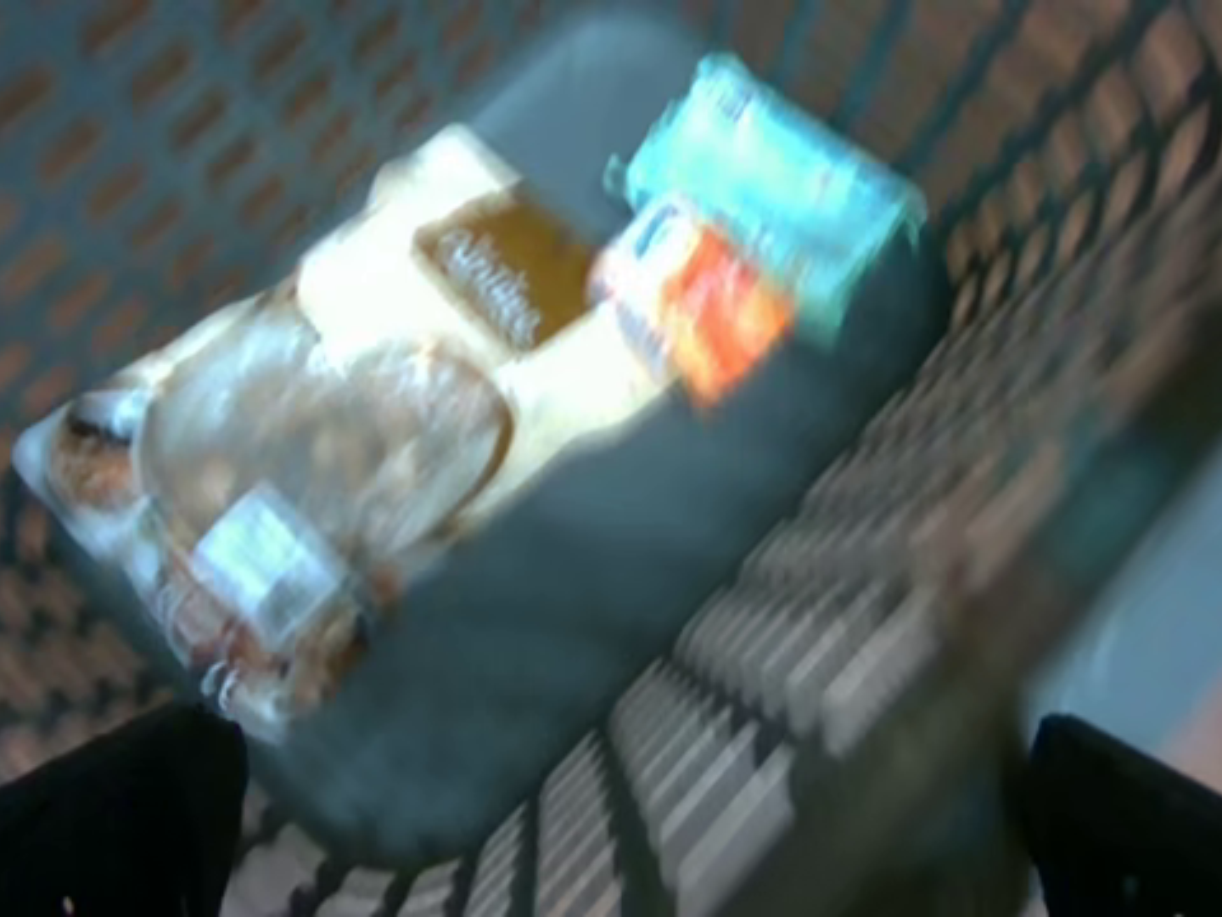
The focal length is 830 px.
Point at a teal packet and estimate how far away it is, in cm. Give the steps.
Pixel: (805, 199)
Edge pixels: (663, 115), (868, 267)
Apparent size = √((868 − 663)² + (267 − 115)²) = 255 px
Real size ≈ 10.9 cm
Depth = focal length × real size ÷ apparent size = 830 × 10.9 ÷ 255 = 35.5 cm
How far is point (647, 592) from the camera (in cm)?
33.8
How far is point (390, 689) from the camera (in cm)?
32.3
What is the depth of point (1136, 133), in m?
0.23
